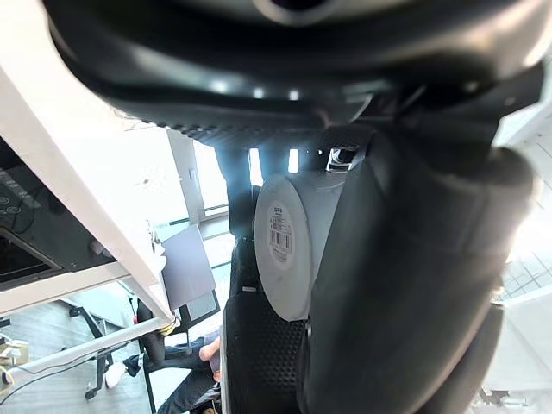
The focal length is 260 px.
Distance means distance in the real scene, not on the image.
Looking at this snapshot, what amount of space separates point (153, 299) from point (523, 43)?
106.7 cm

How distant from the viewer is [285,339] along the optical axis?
0.402 ft

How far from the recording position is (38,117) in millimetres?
265

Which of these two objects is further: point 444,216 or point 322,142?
point 322,142

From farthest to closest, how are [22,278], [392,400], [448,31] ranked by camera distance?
1. [22,278]
2. [392,400]
3. [448,31]

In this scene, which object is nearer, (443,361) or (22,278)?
(443,361)

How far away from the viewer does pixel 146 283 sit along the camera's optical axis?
67.2 centimetres

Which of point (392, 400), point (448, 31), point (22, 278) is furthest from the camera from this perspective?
point (22, 278)

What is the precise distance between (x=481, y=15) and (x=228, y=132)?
48mm

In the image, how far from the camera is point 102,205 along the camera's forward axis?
0.395m

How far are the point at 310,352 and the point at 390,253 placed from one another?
0.042 m

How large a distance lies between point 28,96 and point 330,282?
0.363m

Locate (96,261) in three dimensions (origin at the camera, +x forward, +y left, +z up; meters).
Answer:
(0.578, 0.432, -0.094)

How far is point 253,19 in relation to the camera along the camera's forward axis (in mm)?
39

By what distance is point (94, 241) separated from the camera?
0.514m

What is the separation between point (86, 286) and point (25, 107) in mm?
559

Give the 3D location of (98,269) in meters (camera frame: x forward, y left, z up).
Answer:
(0.613, 0.452, -0.118)

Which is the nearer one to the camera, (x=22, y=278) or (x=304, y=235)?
(x=304, y=235)

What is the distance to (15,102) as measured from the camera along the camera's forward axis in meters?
0.239

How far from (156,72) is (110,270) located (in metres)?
0.735

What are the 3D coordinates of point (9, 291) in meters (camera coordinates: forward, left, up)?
(0.544, 0.605, -0.156)

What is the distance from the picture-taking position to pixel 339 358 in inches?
2.45

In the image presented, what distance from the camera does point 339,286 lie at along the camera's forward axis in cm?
6.0
